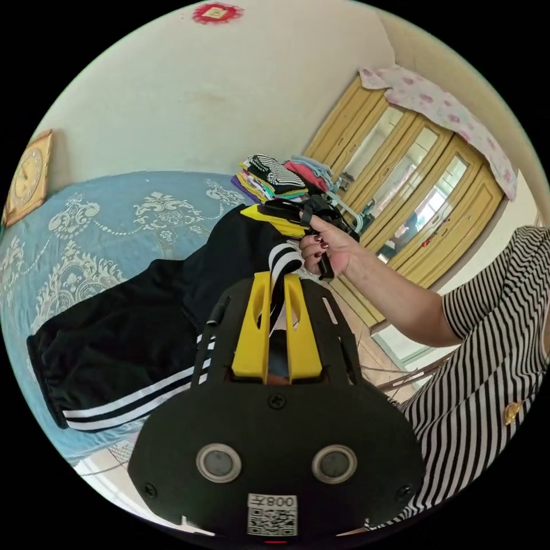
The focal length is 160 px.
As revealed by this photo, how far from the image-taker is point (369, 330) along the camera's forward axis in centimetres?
148.4

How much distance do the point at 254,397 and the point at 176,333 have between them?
265mm

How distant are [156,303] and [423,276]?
167.9cm

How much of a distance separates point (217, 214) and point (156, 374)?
55.6cm

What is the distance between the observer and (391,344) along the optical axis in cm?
133.4

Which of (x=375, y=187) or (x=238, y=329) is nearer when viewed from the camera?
(x=238, y=329)

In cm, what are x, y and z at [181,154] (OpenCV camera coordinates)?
(-50.7, -65.9, 59.4)

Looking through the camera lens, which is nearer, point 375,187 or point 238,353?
point 238,353

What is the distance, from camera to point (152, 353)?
0.20m

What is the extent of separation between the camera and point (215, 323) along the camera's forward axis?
0.08m

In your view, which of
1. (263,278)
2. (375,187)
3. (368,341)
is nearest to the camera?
(263,278)

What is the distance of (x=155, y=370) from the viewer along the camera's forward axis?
0.18 m

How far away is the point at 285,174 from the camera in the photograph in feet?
2.62

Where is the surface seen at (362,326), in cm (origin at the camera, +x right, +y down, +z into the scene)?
(85.1, 46.1, 145.7)

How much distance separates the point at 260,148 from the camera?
91.8 cm

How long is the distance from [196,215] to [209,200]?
14.9 cm

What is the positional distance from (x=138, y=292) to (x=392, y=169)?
1594 mm

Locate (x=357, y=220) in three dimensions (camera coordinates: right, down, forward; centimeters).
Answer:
(64.7, -48.8, 116.2)

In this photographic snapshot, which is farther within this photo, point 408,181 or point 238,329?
point 408,181

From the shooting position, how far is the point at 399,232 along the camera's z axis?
1073 mm

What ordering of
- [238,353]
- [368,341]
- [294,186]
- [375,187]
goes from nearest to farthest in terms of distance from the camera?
[238,353], [294,186], [375,187], [368,341]

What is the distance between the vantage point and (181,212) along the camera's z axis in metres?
0.47

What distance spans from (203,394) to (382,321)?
1.80 meters
